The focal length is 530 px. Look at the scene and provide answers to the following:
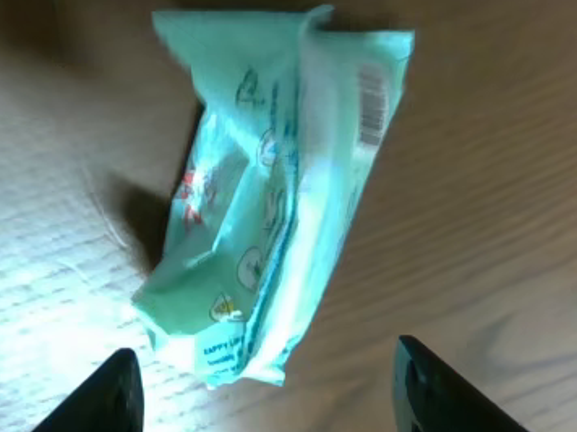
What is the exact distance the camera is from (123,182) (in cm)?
15.6

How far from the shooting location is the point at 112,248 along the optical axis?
163mm

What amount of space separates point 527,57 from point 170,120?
5.48 inches

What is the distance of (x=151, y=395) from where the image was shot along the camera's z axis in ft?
0.621

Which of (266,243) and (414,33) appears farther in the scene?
(414,33)

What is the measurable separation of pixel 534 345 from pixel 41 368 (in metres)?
0.231

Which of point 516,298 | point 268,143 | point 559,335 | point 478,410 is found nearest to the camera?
point 478,410

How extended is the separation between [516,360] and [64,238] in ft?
0.742

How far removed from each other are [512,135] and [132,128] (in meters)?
0.150

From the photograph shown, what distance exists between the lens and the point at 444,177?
0.684ft

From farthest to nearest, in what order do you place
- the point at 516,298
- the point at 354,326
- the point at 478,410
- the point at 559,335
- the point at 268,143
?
the point at 559,335 > the point at 516,298 > the point at 354,326 > the point at 268,143 > the point at 478,410

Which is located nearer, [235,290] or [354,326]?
[235,290]

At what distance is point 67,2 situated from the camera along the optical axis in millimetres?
134

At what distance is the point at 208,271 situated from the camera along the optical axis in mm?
144

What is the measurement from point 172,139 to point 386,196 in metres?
0.085

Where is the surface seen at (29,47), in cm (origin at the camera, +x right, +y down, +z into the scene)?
(-6.9, -4.5, 13.3)

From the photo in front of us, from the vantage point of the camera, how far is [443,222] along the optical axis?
0.713ft

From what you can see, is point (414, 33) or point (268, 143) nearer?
point (268, 143)

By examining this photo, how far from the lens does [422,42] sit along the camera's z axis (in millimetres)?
182

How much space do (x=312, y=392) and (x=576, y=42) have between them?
0.176 metres

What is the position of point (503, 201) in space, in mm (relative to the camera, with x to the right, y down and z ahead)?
(90, -6, 228)

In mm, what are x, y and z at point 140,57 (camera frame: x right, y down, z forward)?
(-42, -45, 146)

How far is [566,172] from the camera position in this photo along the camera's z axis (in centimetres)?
23.7
